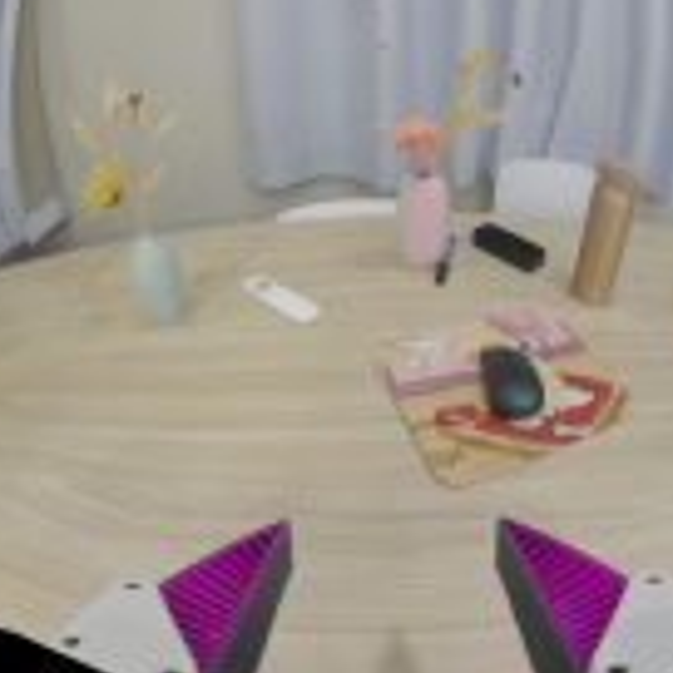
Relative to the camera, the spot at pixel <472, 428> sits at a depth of 406 millimeters.
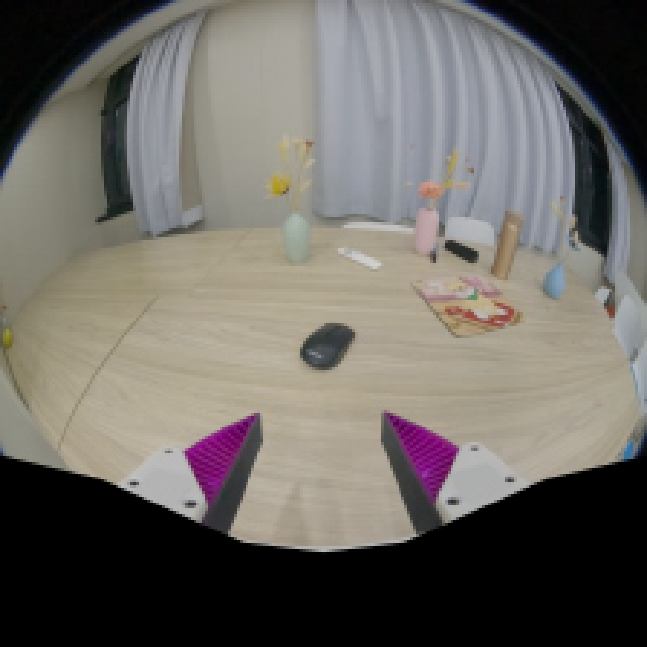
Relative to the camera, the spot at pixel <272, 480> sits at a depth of 247 millimeters.
